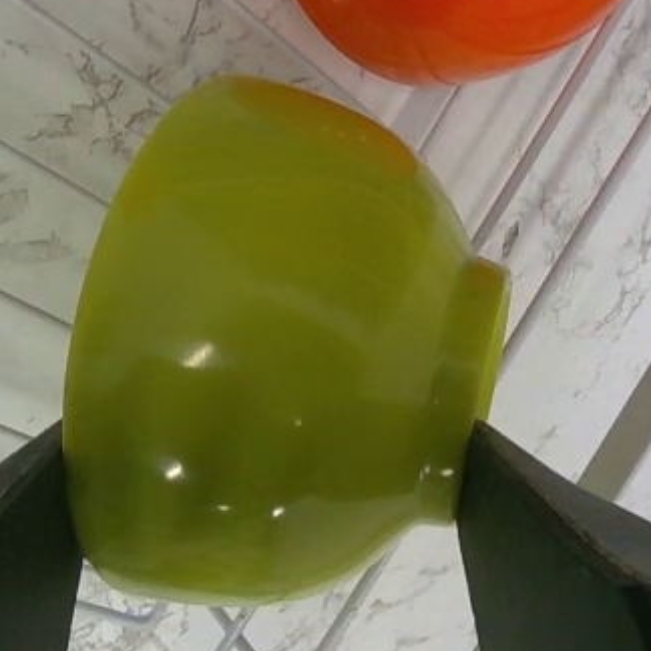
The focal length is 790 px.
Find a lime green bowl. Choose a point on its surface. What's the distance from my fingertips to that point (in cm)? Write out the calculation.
Where the fingertips would meet: at (271, 435), depth ~ 14.9 cm
Lime green bowl: at (288, 338), depth ~ 11.8 cm
Ahead = object depth - fingertip depth = 11.8 - 14.9 = -3.1 cm
Right of the fingertips ~ 0.3 cm
Down from the fingertips ~ -1.9 cm
Distance = sqrt(ahead**2 + right**2 + down**2) = sqrt((-3.1)**2 + 0.3**2 + (-1.9)**2) = 3.6 cm
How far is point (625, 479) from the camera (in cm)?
16.3
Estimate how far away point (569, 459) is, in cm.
33.7
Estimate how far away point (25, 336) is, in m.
0.216
